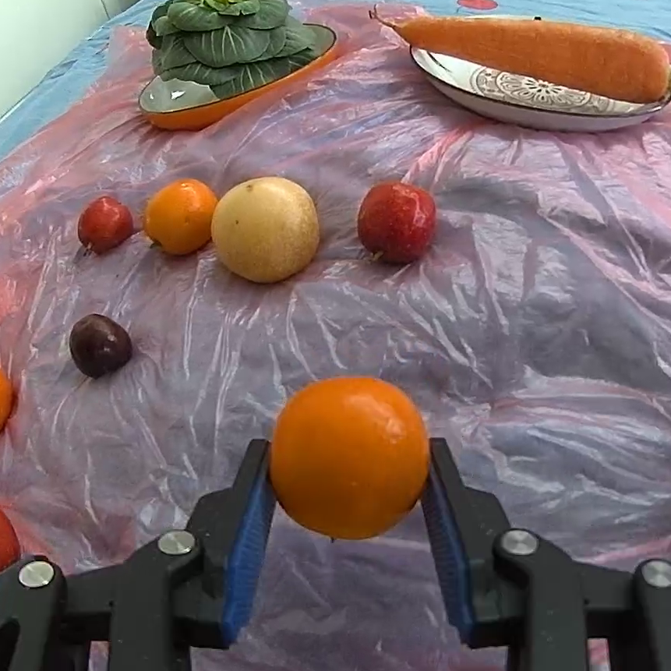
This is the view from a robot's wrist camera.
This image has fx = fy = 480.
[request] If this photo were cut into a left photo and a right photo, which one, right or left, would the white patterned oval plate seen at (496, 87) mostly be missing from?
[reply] Left
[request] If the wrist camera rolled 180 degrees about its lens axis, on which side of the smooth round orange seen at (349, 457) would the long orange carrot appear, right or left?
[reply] Left
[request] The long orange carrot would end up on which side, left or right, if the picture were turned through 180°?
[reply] Left
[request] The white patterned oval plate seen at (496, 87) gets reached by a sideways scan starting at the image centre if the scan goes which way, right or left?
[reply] Right
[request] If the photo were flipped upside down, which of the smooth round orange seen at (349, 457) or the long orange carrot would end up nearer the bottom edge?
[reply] The long orange carrot
